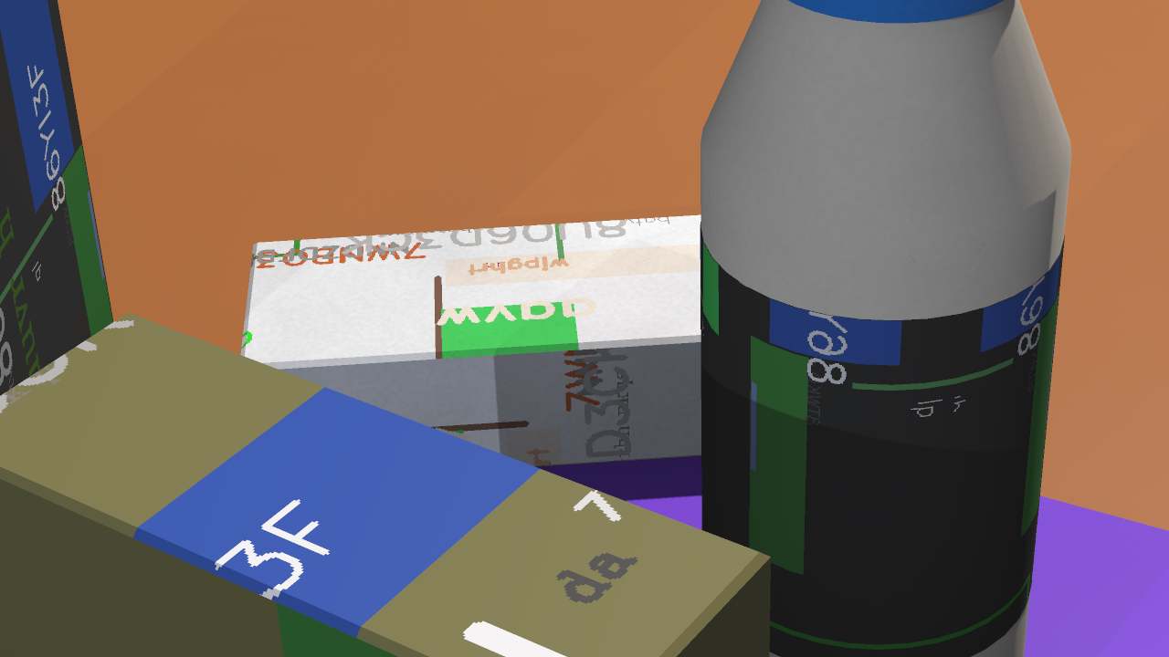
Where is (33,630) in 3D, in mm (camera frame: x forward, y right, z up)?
(240, -59, -33)

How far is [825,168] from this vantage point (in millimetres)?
253

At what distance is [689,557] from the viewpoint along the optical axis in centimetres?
21.4

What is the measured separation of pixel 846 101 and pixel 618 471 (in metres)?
0.115

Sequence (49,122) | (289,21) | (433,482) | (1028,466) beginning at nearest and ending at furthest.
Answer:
(433,482), (1028,466), (49,122), (289,21)

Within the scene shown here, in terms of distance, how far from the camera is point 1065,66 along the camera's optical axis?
0.467m

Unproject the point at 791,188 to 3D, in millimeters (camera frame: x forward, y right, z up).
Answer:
(255, 24, 16)

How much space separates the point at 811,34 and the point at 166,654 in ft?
0.322

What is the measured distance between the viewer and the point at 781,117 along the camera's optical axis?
0.838ft

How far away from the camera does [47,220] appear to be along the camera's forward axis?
329mm

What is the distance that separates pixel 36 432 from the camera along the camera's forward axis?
23.5 cm

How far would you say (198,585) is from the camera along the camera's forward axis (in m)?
0.218

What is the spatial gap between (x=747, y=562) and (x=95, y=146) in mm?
271

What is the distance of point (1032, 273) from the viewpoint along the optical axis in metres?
0.263

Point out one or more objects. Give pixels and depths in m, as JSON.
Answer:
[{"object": "box", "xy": [500, 332], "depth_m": 0.345}]

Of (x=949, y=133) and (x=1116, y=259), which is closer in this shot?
(x=949, y=133)

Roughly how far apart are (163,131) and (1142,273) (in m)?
0.196

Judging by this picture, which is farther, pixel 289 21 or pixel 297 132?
pixel 289 21
